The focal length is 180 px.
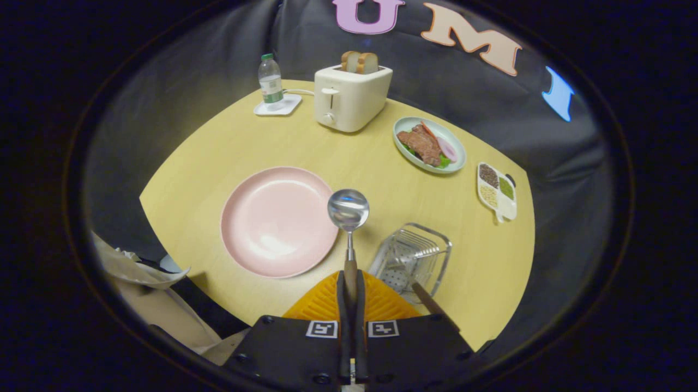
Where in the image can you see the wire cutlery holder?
[414, 256]

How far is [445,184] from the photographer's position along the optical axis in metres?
0.368

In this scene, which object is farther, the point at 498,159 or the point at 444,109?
the point at 444,109

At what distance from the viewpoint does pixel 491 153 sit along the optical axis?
458 mm

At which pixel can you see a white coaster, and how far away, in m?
(277,105), 0.422 m

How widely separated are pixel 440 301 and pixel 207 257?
45.5cm

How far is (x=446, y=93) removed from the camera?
46.0cm

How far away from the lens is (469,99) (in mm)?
429

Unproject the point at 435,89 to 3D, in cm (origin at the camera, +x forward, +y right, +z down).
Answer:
(46.5, 30.2, -47.5)

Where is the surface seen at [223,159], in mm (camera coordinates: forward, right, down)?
(345, -321, -124)

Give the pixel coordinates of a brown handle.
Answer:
(431, 305)

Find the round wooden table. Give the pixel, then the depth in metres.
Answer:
(229,147), 0.363 metres

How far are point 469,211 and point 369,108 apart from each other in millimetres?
360

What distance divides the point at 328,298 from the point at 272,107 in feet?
1.839

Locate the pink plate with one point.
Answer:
(272, 223)

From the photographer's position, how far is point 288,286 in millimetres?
248

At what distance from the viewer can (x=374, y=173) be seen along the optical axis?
1.186 ft

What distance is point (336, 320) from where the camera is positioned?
0.074 meters

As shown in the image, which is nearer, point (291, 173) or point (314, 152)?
point (291, 173)

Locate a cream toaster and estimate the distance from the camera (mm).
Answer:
(351, 98), 303 mm

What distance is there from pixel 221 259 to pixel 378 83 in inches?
20.88

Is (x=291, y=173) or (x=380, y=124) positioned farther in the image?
(x=380, y=124)

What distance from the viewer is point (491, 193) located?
353 mm
